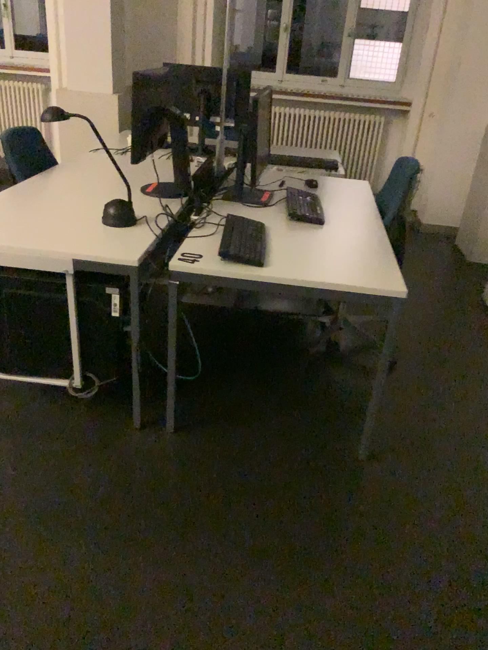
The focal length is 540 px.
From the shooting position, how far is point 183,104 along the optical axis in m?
3.41

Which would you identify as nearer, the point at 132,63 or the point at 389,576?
the point at 389,576

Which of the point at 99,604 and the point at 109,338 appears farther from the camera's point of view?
the point at 109,338

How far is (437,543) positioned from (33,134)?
2554 millimetres

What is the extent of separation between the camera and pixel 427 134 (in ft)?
15.3

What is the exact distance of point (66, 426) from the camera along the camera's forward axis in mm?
2141

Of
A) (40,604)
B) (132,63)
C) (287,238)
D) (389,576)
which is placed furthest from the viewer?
(132,63)

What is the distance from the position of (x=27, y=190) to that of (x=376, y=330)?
6.15 ft

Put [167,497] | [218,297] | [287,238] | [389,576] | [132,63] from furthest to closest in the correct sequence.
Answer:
[132,63], [218,297], [287,238], [167,497], [389,576]

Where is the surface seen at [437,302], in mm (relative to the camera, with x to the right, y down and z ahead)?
(1275, -104, 3543)

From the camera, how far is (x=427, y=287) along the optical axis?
148 inches

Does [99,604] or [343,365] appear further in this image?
[343,365]

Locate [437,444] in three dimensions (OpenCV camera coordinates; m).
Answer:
(0.80, 0.52, 2.23)

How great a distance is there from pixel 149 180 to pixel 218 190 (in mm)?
384

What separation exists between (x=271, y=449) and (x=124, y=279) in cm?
88

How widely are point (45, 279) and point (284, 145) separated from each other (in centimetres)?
316

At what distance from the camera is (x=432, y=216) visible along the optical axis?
4840 mm

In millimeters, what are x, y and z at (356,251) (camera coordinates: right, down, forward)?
(436, -258, 2086)

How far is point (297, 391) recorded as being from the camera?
99.1 inches

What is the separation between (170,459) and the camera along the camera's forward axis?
6.68 feet

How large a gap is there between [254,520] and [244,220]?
1.16 meters

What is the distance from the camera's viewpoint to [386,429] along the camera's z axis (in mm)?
2303

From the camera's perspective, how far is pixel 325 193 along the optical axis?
2934 millimetres
